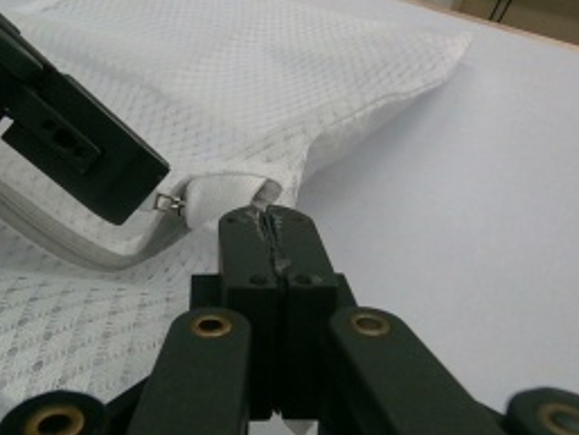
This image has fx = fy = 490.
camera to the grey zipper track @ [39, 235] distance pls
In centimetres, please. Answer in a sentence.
From the lens, the grey zipper track @ [39, 235] is about 18 centimetres away.
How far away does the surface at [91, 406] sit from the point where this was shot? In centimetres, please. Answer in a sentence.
Along the camera's viewing axis, the surface at [91, 406] is 6 centimetres out.
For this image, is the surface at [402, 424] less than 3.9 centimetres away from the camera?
no
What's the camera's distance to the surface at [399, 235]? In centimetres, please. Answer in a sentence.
Seen from the camera, the surface at [399, 235] lies at a depth of 21 centimetres.
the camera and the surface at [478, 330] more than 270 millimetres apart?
no
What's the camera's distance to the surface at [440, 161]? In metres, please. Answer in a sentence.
Along the camera's viewing axis, the surface at [440, 161] is 0.26 metres out.
